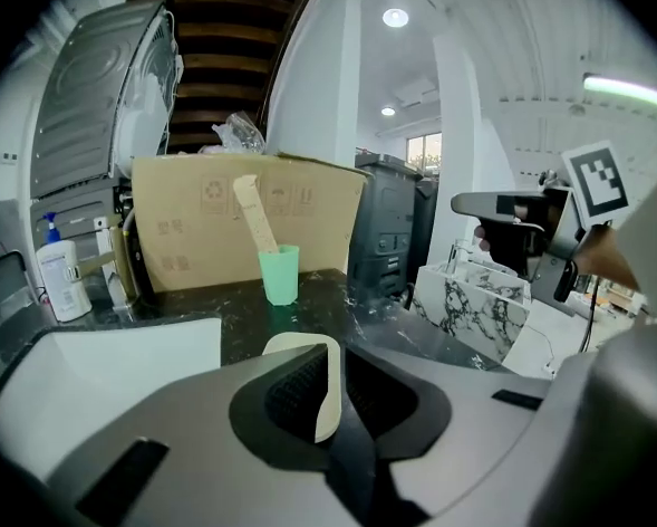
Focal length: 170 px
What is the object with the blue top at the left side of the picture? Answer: It is a white pump bottle with a blue pump top.
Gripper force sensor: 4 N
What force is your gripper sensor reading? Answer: My gripper force sensor reads 4 N.
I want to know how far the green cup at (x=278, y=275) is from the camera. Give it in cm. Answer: 26.1 centimeters
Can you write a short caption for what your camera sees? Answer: A gripper reaches over a dark marbled counter beside a sink, with a cardboard box in the background.
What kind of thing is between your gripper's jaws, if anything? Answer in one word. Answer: Spoon
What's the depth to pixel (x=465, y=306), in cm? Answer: 50.7 centimeters
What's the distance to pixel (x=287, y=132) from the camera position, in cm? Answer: 103.2 centimeters
